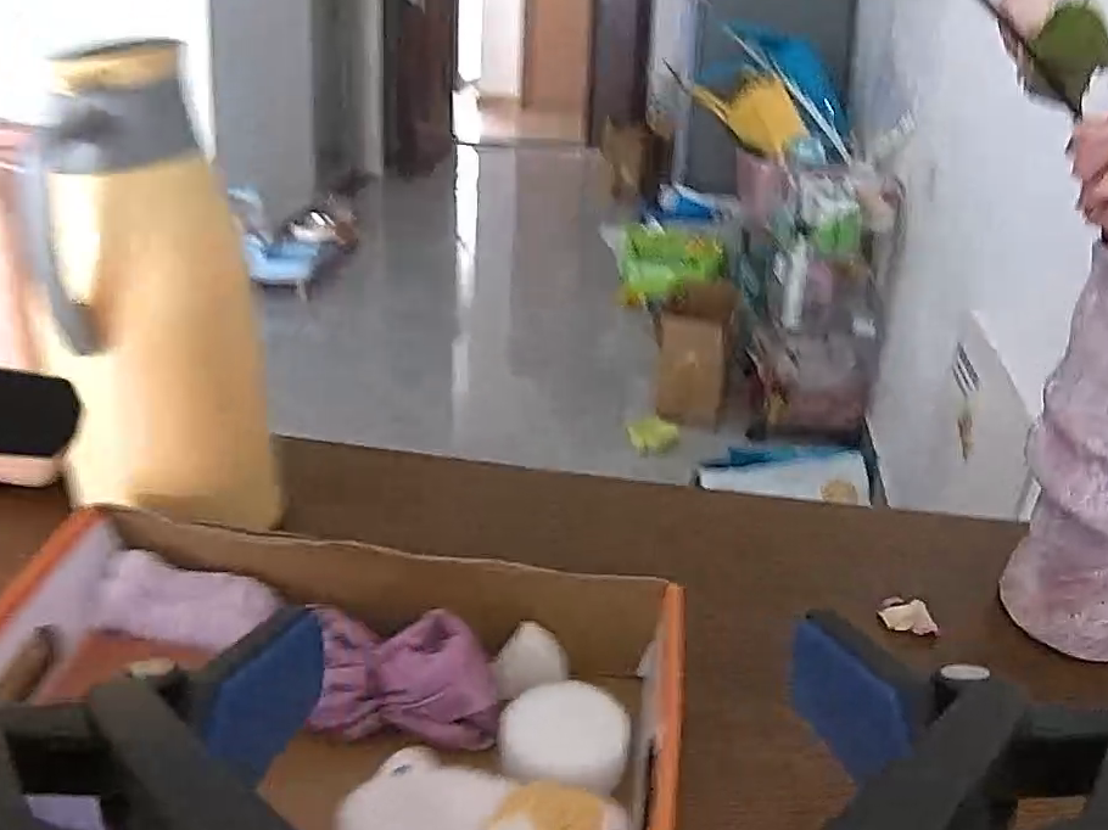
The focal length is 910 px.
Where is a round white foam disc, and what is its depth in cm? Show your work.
Location: (566, 734)
Edges: (500, 723), (631, 745)
Apparent span = sqrt((631 - 500)^2 + (745 - 723)^2) = 133 px
Real span ≈ 6.1 cm
Depth = focal length * real span / apparent span = 910 * 6.1 / 133 = 41.7 cm
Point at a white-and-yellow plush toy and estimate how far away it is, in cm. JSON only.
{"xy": [487, 817], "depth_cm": 33.2}
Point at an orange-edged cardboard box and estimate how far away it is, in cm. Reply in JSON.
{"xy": [660, 702], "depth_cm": 37.8}
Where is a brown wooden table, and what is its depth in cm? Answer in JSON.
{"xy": [802, 540], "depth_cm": 59.1}
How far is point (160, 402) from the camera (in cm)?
47.4
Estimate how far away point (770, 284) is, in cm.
222.3
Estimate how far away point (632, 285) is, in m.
2.789
